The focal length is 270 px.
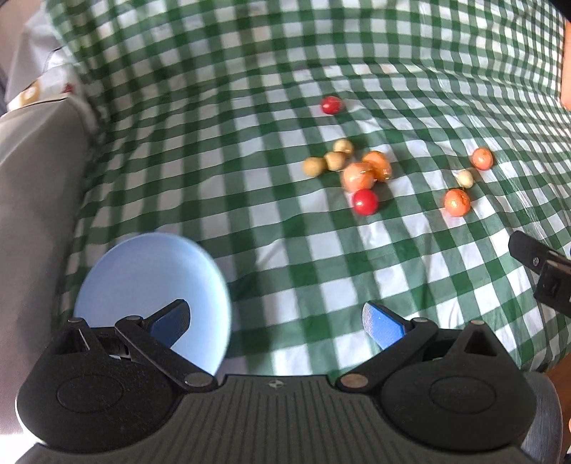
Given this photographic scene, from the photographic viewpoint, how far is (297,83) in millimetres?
421

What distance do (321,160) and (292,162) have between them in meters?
0.041

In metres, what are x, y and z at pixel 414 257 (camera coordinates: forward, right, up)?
(0.268, 0.151, -0.021)

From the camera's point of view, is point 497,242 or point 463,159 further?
point 463,159

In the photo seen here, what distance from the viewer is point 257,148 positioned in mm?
358

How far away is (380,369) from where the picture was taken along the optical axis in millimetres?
64

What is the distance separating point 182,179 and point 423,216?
0.321 metres

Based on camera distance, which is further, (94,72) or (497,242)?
(94,72)

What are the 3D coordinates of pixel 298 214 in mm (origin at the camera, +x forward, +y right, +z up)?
(307, 23, 28)

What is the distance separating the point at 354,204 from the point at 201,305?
7.91 inches

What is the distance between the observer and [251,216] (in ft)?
1.020

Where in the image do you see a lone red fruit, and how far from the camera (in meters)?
(331, 104), 0.366 meters

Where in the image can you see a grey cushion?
[32,214]

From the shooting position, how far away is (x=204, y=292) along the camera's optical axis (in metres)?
0.259

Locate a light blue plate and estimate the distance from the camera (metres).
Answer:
[153, 286], 0.270 metres

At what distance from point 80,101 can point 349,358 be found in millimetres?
540

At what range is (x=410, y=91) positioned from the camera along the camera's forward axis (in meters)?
0.402

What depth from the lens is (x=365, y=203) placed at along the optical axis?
0.947 feet

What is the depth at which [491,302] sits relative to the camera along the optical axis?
0.230 m

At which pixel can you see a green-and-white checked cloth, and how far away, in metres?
[250, 178], 0.337 metres

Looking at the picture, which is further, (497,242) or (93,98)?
(93,98)
